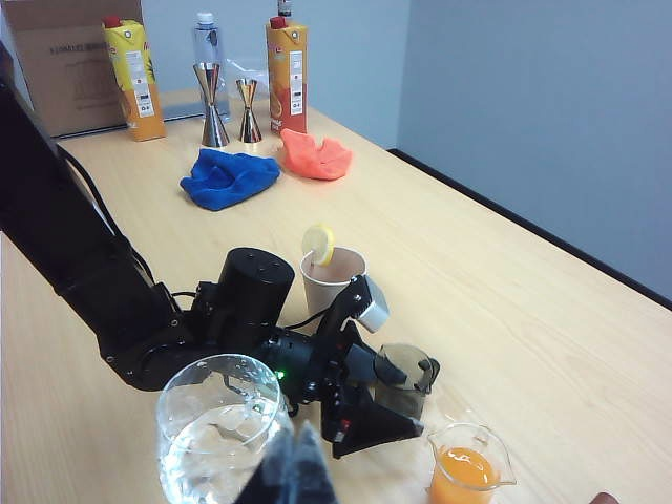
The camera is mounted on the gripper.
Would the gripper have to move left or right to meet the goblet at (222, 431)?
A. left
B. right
A
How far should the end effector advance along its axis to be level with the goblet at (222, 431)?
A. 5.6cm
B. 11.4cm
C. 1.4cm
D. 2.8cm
B
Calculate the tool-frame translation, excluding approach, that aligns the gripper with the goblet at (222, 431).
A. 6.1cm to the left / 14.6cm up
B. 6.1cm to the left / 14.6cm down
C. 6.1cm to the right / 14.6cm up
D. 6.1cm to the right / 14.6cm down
B
